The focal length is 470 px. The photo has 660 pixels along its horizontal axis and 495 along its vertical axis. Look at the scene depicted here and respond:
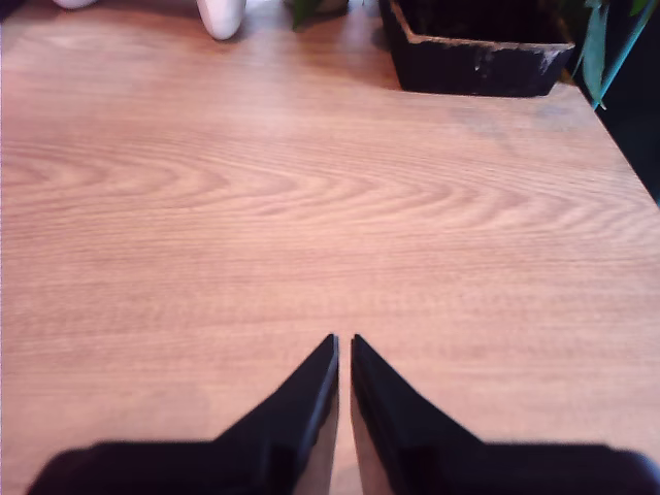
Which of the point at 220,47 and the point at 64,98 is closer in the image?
the point at 64,98

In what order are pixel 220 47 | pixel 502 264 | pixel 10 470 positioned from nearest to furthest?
pixel 10 470, pixel 502 264, pixel 220 47

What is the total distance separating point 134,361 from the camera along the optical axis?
0.646 feet

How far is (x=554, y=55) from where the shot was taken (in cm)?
32.6

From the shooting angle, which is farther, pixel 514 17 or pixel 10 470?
pixel 514 17

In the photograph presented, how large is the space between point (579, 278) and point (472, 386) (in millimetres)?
92

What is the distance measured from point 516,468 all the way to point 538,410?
16.6 cm

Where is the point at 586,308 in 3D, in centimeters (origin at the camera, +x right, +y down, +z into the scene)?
(12.5, 3.1, 23.6)

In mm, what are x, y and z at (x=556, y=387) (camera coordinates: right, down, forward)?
(97, 62, 207)

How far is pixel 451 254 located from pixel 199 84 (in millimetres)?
212

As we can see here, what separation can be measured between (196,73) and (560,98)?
27.3cm

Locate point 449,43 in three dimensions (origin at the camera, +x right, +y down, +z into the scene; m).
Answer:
(0.075, -0.136, 0.315)

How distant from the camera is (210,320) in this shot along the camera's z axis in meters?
0.212

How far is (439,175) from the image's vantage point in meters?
0.291

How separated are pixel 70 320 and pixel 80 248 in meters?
0.041

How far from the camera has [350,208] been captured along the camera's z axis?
0.265 metres

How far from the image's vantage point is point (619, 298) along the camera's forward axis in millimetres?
242

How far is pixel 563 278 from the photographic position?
0.247m

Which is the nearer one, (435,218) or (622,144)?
(435,218)

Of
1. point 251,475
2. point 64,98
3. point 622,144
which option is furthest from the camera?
point 622,144

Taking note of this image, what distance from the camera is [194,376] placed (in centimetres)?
19.5

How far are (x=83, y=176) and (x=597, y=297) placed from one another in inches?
11.12

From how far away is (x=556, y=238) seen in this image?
0.265 m
